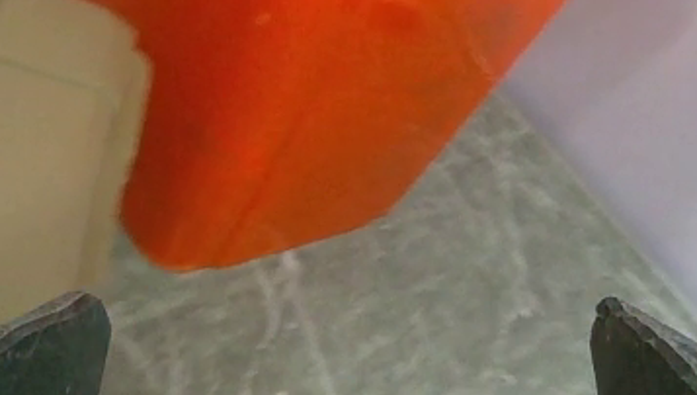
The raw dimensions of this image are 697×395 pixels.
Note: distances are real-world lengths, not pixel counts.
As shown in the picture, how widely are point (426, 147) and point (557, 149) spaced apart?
1.154 feet

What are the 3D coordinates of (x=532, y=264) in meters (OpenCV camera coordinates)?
(0.161, 0.059, 0.729)

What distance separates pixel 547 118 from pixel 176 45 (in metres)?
0.550

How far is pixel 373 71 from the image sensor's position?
467mm

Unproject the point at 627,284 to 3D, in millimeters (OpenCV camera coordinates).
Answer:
(261, 81, 773)

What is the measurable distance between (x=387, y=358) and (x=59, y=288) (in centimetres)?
35.6

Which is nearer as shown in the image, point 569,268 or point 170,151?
point 170,151

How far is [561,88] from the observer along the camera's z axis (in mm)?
901

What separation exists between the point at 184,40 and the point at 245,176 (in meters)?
0.085

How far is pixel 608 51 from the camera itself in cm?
85.3

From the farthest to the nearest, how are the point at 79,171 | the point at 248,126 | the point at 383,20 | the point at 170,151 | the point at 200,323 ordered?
the point at 200,323 → the point at 170,151 → the point at 248,126 → the point at 383,20 → the point at 79,171

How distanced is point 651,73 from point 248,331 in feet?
1.644

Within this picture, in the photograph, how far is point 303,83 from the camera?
0.442m

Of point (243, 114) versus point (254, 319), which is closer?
point (243, 114)

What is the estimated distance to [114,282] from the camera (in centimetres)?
53.4

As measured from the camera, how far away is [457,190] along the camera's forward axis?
0.753 metres

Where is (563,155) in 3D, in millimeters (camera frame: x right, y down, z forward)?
(236, -46, 918)

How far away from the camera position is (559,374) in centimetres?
65.4

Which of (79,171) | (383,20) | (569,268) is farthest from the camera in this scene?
(569,268)

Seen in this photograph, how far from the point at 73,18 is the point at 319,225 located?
29.8 cm

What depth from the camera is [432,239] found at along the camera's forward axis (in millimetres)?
695

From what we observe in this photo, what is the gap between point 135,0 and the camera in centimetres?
49.3

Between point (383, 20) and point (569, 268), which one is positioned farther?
point (569, 268)
